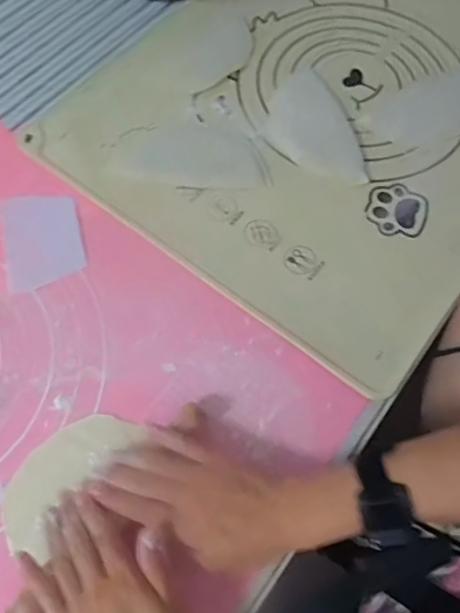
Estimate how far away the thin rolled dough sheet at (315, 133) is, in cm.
58.5
